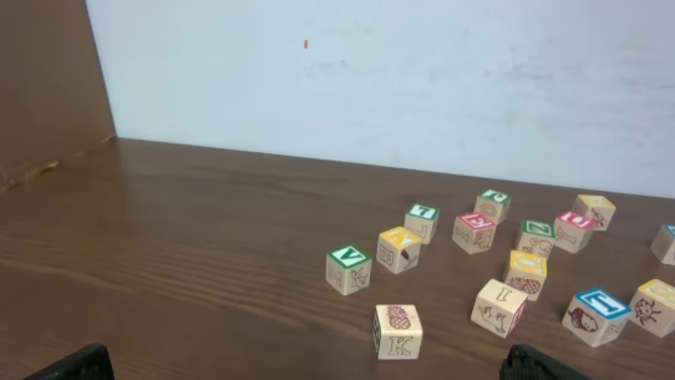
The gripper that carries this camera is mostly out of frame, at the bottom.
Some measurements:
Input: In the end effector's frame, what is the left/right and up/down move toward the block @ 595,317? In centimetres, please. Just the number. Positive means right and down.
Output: (22.3, 12.5)
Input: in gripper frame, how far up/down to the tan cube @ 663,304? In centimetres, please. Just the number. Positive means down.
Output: 12.2
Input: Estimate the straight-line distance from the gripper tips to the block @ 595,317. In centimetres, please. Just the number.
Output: 30.9
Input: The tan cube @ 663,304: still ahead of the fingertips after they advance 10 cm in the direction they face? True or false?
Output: true
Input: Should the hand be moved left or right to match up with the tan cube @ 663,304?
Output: right
